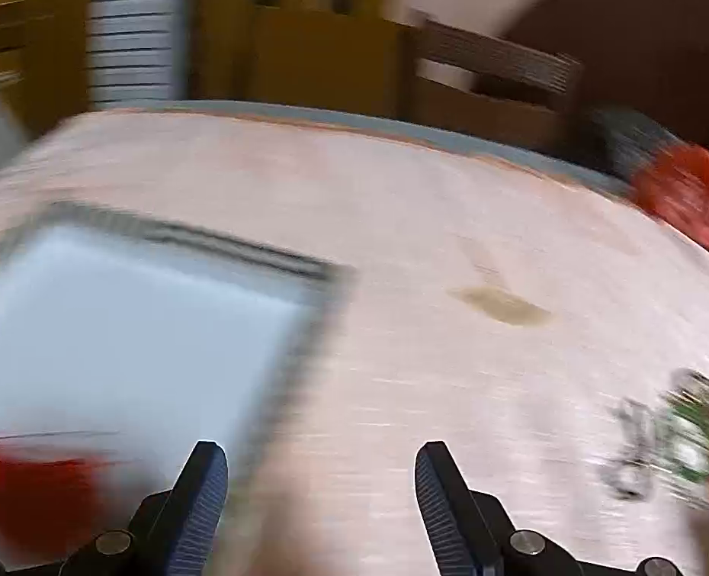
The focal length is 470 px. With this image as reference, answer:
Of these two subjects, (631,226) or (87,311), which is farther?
(631,226)

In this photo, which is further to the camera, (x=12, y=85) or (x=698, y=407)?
(x=12, y=85)

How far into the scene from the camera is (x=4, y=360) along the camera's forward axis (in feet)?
0.692

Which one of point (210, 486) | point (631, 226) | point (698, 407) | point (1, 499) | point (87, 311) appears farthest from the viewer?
point (631, 226)

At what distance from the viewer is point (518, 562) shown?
68mm

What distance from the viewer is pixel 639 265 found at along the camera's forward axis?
1.502 feet

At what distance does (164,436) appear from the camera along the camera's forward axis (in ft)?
0.659

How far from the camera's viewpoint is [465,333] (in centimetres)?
30.7

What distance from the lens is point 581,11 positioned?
97.3 centimetres

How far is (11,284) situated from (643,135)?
1.051 metres

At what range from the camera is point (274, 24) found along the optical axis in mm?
937

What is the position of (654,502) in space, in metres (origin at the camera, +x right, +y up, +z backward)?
(0.182, -0.121, -0.216)

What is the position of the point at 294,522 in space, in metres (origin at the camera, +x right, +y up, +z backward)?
(-0.025, -0.100, -0.183)

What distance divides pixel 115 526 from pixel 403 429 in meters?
0.149

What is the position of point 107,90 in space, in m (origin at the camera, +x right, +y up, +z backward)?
(-0.615, 0.520, -1.002)

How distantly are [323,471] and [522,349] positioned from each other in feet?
0.555

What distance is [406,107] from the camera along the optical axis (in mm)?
976

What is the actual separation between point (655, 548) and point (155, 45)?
4.067ft

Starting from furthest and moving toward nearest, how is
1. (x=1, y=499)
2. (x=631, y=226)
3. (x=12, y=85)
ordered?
(x=12, y=85) → (x=631, y=226) → (x=1, y=499)

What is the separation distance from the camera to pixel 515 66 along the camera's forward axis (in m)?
0.935

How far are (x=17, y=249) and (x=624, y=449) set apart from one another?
42.4 cm

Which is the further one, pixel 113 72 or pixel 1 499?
pixel 113 72

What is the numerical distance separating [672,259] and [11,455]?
2.195ft
